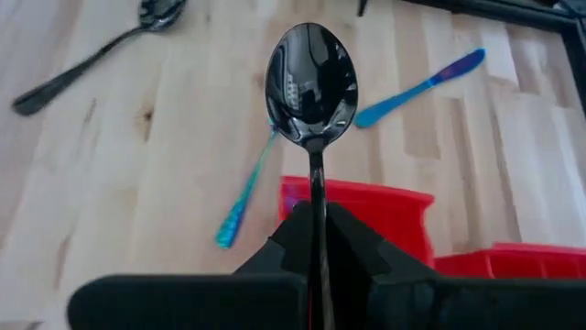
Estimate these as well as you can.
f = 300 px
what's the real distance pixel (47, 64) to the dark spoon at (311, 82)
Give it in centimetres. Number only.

29.2

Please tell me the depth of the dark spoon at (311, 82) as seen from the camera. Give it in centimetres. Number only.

11.9

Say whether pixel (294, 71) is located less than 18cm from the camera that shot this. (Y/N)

Y

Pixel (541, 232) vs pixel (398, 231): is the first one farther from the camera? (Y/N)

Y

